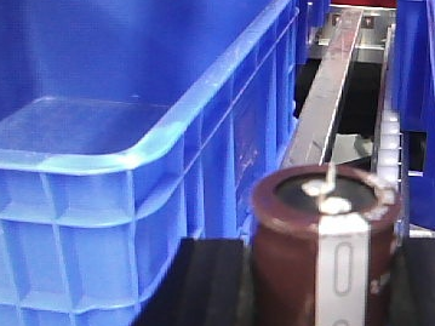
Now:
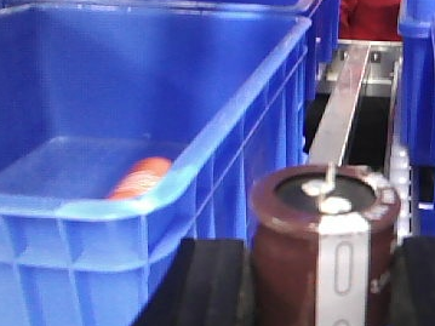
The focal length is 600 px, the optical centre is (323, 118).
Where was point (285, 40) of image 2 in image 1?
[276, 0]
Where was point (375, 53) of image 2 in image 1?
[367, 18]
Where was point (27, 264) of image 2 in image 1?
[10, 219]
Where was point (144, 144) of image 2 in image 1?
[133, 104]
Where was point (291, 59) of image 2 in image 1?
[282, 20]
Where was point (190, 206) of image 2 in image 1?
[178, 163]
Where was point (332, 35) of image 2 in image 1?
out of view
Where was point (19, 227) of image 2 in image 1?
[2, 181]
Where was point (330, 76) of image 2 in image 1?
[321, 41]
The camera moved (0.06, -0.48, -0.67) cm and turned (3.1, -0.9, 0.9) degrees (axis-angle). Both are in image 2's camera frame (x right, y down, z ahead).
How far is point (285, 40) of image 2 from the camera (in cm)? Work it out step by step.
Match in image 1: (276, 0)
Lens distortion: small
Corrected for the turn = (276, 0) rotated by (-3.1, 0.9, -0.9) degrees = (284, 34)
Shift in y = 34 - 40 = -6 px, too small to triangulate
Depth by eye ≈ 53.3 cm
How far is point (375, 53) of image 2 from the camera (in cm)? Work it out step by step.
Match in image 1: (367, 18)
Lens distortion: small
Corrected for the turn = (367, 18) rotated by (-3.1, 0.9, -0.9) degrees = (375, 50)
Shift in y = 50 - 53 = -3 px, too small to triangulate
Depth by eye ≈ 109.7 cm
